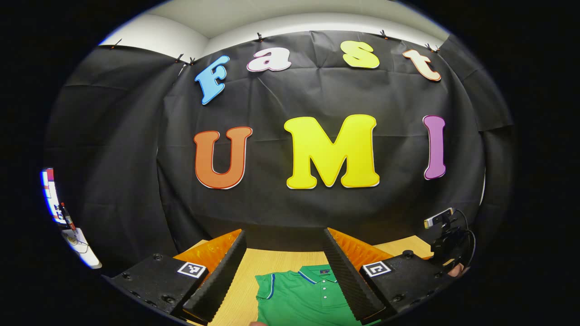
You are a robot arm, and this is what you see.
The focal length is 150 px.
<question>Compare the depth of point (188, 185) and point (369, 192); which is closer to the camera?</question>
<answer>point (369, 192)</answer>
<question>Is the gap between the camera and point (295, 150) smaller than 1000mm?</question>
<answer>yes</answer>
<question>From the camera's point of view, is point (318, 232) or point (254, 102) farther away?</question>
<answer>point (254, 102)</answer>
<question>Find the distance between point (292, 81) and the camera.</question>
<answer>about 516mm</answer>
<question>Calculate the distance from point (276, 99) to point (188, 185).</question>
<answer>about 585mm</answer>
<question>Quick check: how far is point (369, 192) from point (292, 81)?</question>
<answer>about 582mm</answer>
